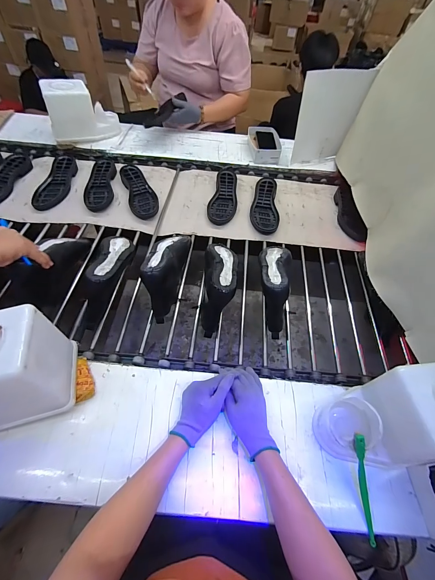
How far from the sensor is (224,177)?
1.001 m

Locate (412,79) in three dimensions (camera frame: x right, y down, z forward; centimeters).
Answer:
(51.6, -55.7, 71.1)

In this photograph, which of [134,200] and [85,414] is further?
[134,200]

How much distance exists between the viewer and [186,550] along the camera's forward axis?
43.9cm

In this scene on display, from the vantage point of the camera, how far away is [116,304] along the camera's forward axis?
888mm

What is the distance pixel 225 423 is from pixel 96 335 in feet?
1.185

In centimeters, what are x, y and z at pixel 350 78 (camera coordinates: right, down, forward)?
(44.8, -71.0, 90.3)

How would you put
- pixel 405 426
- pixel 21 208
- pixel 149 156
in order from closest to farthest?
pixel 405 426 → pixel 21 208 → pixel 149 156

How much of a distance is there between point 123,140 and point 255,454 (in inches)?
46.92

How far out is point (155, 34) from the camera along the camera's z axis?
3.738ft

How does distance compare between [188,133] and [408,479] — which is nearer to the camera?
[408,479]

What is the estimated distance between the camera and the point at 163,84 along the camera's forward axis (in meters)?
1.242

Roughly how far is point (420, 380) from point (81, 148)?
1.278 metres

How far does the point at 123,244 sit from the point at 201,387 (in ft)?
1.532

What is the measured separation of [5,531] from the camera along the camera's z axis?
954mm

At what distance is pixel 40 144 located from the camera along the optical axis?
1112 mm

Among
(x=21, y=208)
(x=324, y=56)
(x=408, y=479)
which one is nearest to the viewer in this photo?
(x=408, y=479)

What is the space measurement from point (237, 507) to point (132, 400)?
0.261 m

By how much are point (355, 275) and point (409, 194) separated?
248 millimetres

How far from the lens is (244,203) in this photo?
956 millimetres

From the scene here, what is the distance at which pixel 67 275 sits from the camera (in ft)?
2.251

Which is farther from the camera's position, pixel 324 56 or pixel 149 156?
pixel 324 56

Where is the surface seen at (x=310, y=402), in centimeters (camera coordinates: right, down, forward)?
(19.1, 23.1, 55.1)
